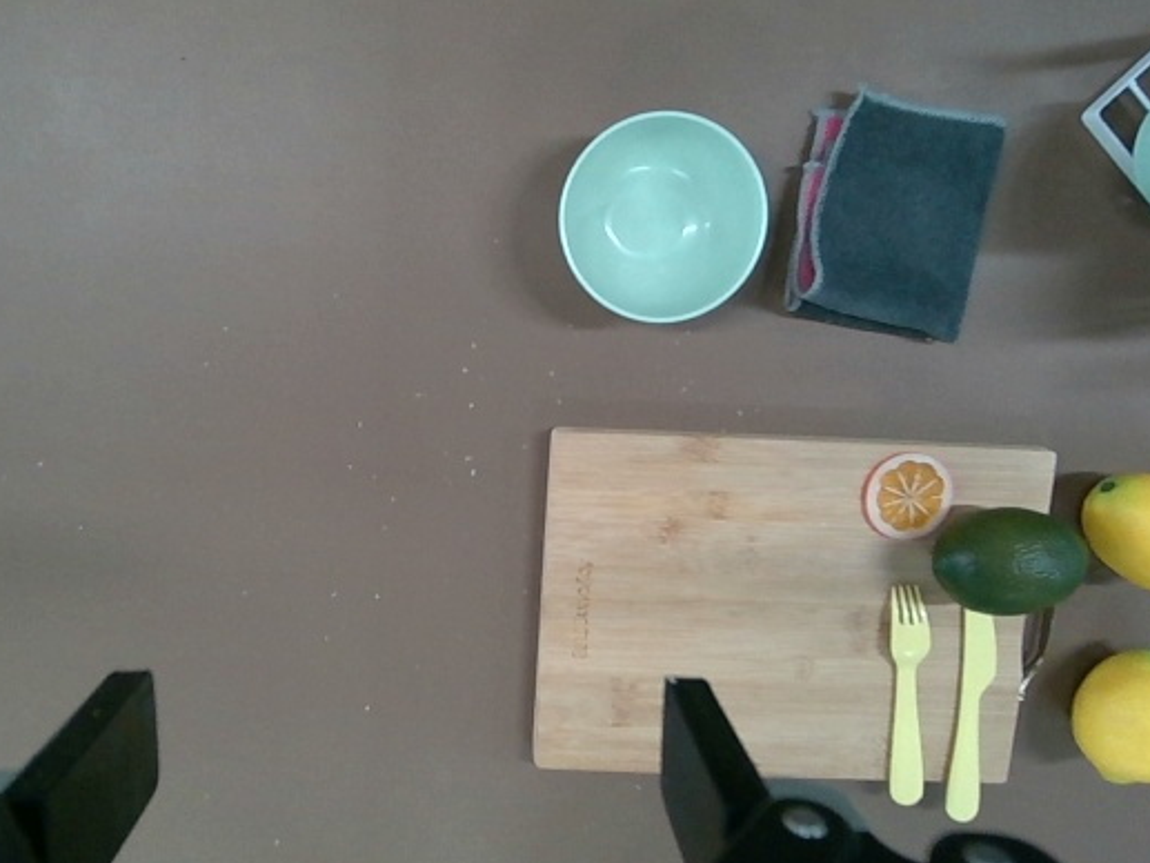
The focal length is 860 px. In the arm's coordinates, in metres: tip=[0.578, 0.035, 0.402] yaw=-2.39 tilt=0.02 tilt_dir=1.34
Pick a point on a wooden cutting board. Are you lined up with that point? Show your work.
Wooden cutting board: at (724, 559)
Where the gripper would land: (463, 396)
Offset right in the picture: about 0.171 m
Offset up in the picture: about -0.109 m
Picture right, in the arm's axes = (cos(yaw), sin(yaw)) = (cos(-2.39), sin(-2.39)) = (-0.731, -0.683)
Picture up, in the arm's axes = (-sin(yaw), cos(yaw)) = (0.683, -0.731)
Move = offset right * picture right + offset up * picture up = 0.171 * (-0.731, -0.683) + (-0.109) * (0.683, -0.731) = (-0.199, -0.037) m
New position = tip + move = (0.578, 0.035) + (-0.199, -0.037) = (0.379, -0.002) m
Distance to move = sqrt((-0.199)^2 + (-0.037)^2) = 0.202 m
Lined up (within 0.02 m)? 0.202 >= 0.02, so no
